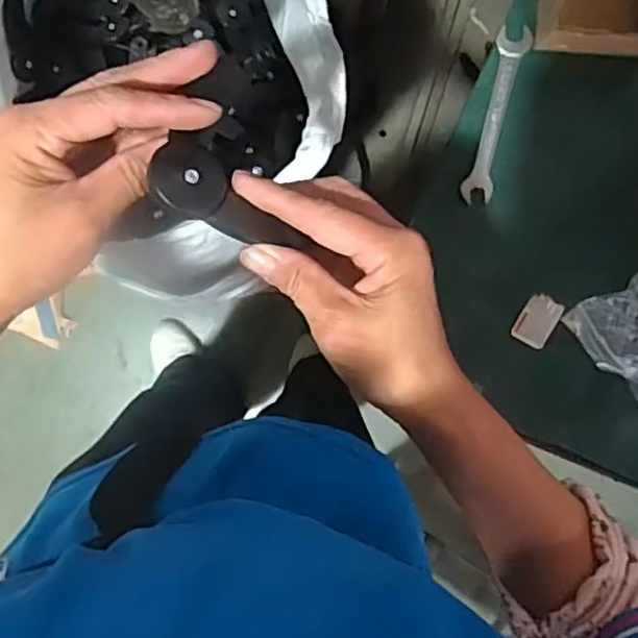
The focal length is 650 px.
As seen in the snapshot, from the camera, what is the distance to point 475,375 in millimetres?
552

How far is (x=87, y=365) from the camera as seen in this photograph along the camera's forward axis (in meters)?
1.350

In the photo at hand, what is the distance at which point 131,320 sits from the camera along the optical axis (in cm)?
132.0

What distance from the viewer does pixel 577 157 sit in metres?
0.515

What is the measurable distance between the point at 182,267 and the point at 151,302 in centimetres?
56.7

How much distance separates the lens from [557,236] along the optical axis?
1.697 ft

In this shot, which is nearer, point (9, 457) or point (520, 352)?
point (520, 352)

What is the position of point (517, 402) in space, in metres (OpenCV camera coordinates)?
(0.166, 0.070, 0.547)

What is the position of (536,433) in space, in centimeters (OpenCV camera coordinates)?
(18.2, 9.5, 54.6)

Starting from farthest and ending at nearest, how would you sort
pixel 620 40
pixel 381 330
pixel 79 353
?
pixel 79 353 → pixel 620 40 → pixel 381 330

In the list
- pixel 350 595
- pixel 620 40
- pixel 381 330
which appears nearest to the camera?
pixel 350 595

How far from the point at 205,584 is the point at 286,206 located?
6.35 inches

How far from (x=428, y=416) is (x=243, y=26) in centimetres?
53.1

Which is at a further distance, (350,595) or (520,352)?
(520,352)

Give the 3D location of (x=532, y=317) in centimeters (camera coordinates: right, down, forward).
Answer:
(17.3, -0.1, 53.0)

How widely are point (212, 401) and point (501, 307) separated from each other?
0.818 metres

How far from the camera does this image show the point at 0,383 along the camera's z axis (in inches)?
53.86

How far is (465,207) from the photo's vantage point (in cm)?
52.3

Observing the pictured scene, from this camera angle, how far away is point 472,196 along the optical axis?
517 mm

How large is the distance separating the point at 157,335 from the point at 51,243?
104.0cm

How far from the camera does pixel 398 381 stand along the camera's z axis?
0.956 feet

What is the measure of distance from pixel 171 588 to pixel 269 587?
0.037 m

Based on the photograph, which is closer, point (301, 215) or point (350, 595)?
point (350, 595)
